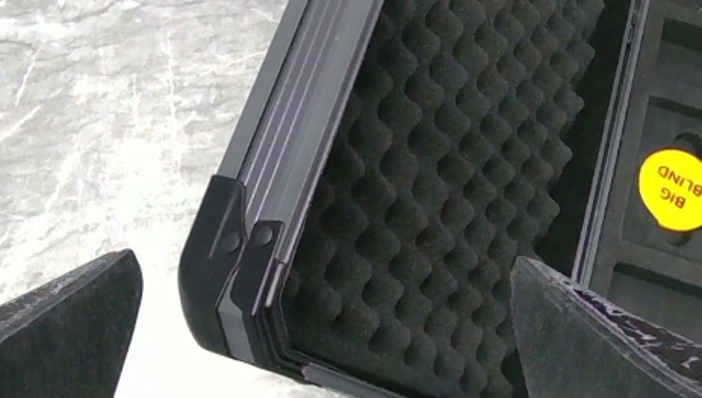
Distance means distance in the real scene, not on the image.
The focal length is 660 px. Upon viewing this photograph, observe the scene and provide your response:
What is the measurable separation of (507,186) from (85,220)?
0.800 ft

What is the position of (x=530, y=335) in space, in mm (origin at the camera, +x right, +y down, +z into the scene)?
(36, 27, 132)

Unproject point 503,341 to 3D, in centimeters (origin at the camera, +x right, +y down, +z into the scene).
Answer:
(7.5, 7.0, 32.3)

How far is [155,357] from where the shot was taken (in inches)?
14.51

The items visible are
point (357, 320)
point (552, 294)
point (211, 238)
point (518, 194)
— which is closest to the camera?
point (552, 294)

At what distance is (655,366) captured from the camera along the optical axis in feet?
0.274

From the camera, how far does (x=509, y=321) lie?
0.326 m

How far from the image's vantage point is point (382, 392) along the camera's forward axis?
21.6 cm

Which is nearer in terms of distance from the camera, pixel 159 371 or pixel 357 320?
pixel 357 320

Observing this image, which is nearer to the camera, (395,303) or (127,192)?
(395,303)

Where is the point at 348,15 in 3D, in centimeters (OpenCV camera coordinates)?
(-0.1, -5.5, 19.6)

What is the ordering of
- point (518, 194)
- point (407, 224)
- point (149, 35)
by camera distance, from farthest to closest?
point (149, 35) → point (518, 194) → point (407, 224)

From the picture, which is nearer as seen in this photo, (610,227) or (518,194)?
(518,194)

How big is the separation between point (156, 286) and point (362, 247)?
7.26 inches

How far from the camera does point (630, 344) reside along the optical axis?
3.61 inches

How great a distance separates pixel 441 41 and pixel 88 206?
0.782ft

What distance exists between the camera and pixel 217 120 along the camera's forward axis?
0.408 metres

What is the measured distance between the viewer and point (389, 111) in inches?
9.61

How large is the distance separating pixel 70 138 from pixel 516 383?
0.966 feet

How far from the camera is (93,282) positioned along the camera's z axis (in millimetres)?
123

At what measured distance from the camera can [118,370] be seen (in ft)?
0.446

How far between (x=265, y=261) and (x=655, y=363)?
10.6 cm

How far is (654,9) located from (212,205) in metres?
0.316
